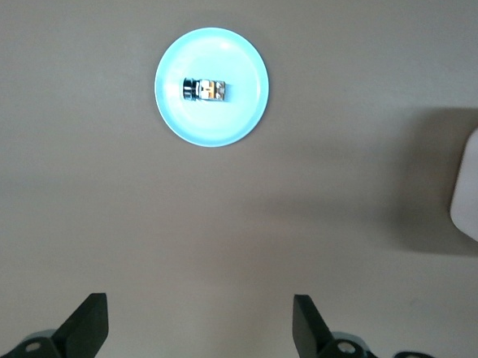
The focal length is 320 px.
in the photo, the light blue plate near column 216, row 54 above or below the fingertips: above
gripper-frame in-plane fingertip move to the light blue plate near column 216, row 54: right: 0.1 inches, then up: 10.0 inches
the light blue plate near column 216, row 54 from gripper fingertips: 17.6 inches
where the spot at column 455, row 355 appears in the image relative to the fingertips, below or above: below
